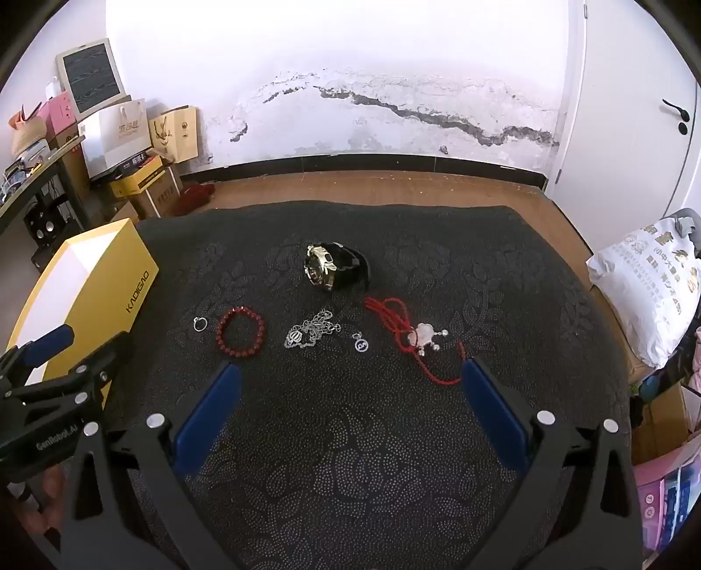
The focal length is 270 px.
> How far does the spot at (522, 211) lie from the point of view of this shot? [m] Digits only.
1.242
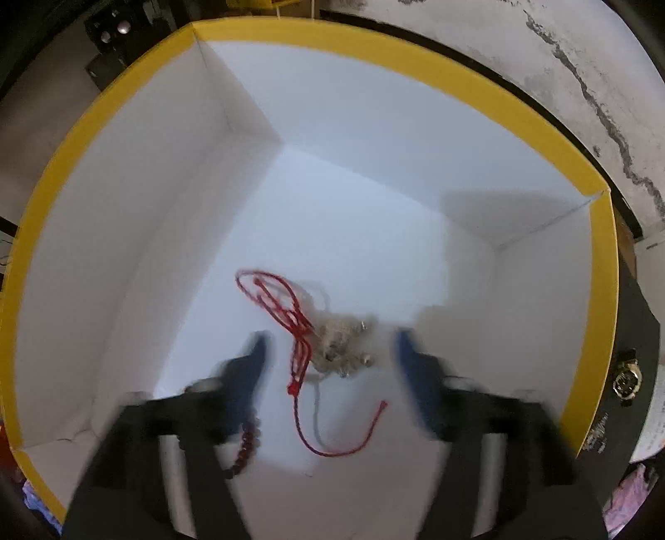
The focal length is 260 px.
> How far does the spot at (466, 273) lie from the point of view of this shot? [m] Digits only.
0.159
